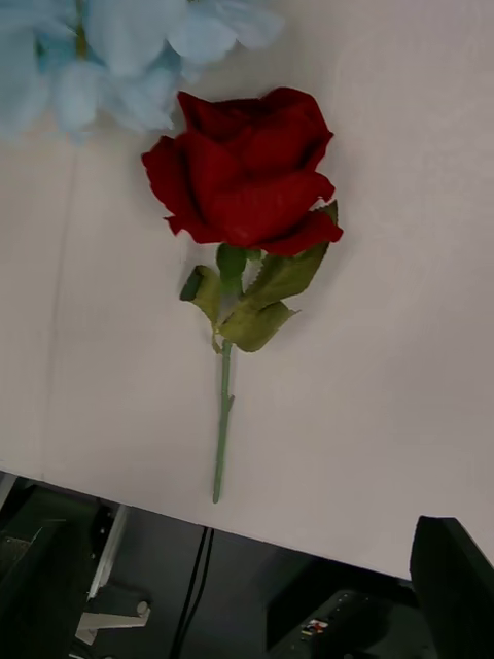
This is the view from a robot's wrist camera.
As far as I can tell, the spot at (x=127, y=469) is 34.8cm from the camera.
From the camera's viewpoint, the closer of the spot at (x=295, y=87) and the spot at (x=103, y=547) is the spot at (x=295, y=87).
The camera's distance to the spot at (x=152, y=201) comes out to 22.7cm.
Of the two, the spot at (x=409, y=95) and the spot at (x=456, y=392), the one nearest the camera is the spot at (x=409, y=95).
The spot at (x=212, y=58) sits 14.3cm from the camera.
